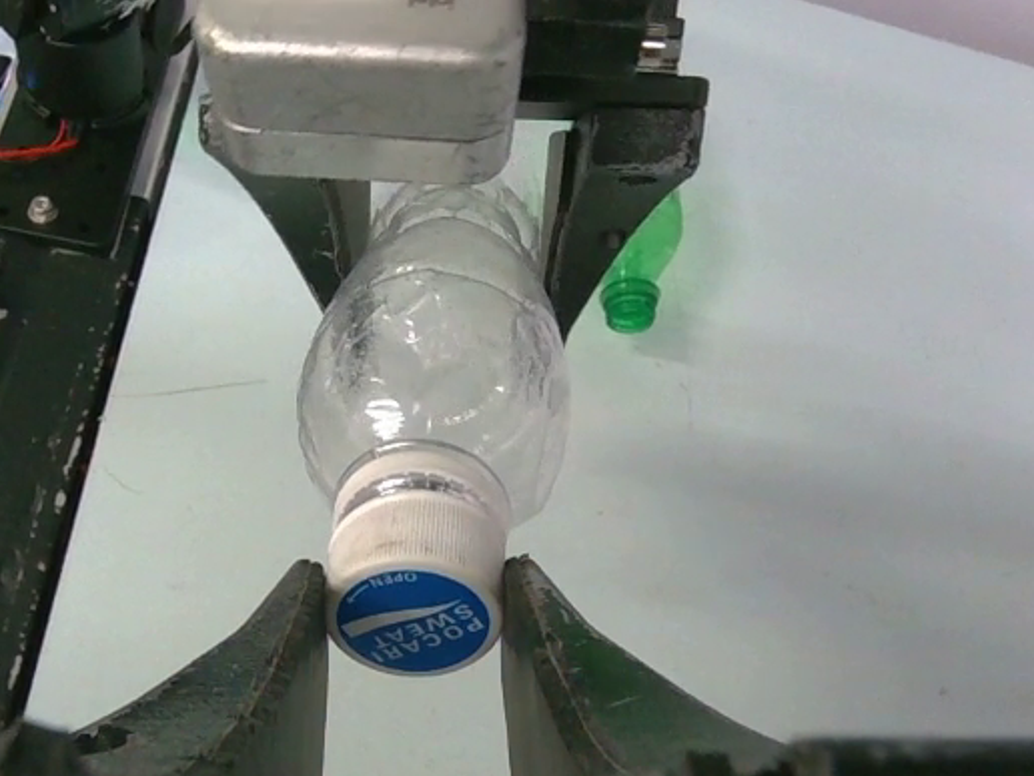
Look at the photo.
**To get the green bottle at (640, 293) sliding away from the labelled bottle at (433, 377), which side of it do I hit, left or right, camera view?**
left

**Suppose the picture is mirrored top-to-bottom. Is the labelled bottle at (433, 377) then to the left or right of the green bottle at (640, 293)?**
left

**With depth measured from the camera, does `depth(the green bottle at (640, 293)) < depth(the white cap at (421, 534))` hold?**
no

